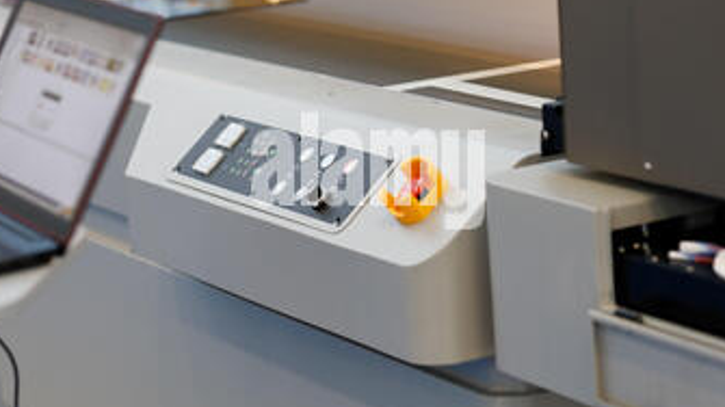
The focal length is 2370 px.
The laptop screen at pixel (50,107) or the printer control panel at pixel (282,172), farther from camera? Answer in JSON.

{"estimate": "printer control panel"}

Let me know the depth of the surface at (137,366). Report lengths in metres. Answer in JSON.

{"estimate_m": 3.17}

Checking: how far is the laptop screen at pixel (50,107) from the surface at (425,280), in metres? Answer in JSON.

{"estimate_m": 0.43}

